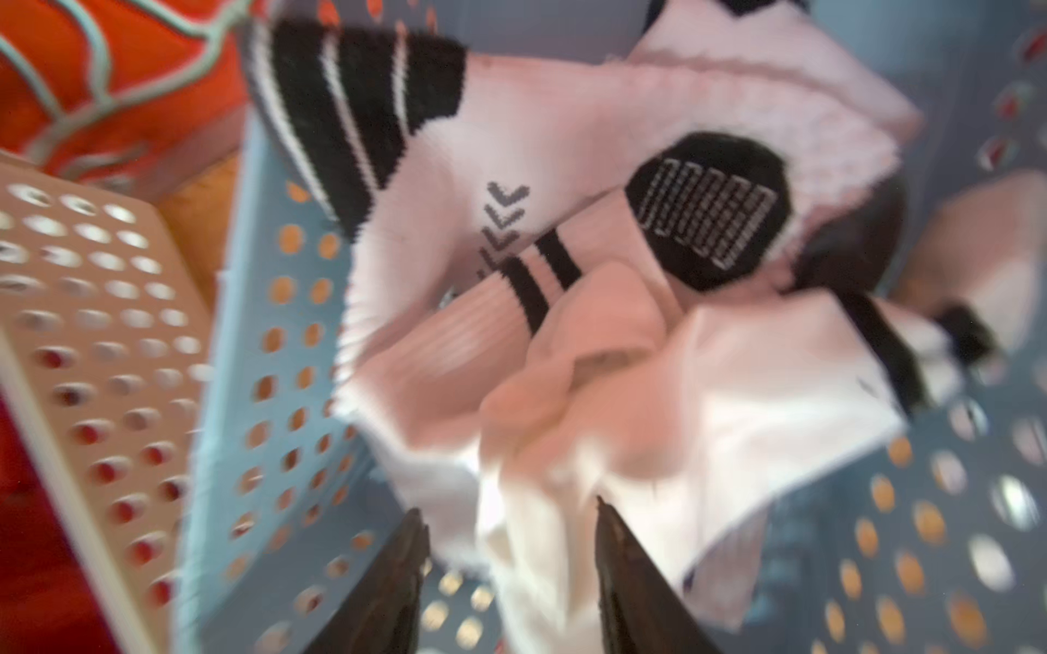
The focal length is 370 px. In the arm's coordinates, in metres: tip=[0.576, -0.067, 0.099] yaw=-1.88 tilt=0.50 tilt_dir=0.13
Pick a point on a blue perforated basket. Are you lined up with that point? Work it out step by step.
Blue perforated basket: pixel (881, 575)
Where the gripper would land: (515, 524)
Gap right in the image ≈ 0.106 m
Gap up in the image ≈ -0.022 m
Image right, in the arm's axes = (cos(yaw), sin(yaw)) = (cos(-1.88), sin(-1.88)) = (-0.304, -0.953)
Image up, in the arm's axes = (-sin(yaw), cos(yaw)) = (0.953, -0.304)
Move = gap right × image right + gap up × image up = 0.106 × (-0.304, -0.953) + (-0.022) × (0.953, -0.304) = (-0.053, -0.094) m
Goal = tip + move = (0.576, -0.067) + (-0.053, -0.094) = (0.523, -0.161) m
Length of the move = √((-0.053)² + (-0.094)²) = 0.108 m
Lined up (within 0.02 m)? 0.108 ≥ 0.02, so no
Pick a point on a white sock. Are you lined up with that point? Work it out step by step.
White sock: pixel (449, 148)
Where the gripper would land: (515, 524)
Gap right in the image ≈ -0.018 m
Gap up in the image ≈ 0.094 m
Image right, in the arm's axes = (cos(yaw), sin(yaw)) = (cos(-1.88), sin(-1.88)) = (-0.304, -0.953)
Image up, in the arm's axes = (-sin(yaw), cos(yaw)) = (0.953, -0.304)
Move = gap right × image right + gap up × image up = -0.018 × (-0.304, -0.953) + 0.094 × (0.953, -0.304) = (0.095, -0.011) m
Goal = tip + move = (0.576, -0.067) + (0.095, -0.011) = (0.671, -0.078) m
Length of the move = √(0.095² + (-0.011)²) = 0.096 m
Lined up (within 0.02 m)? 0.096 ≥ 0.02, so no
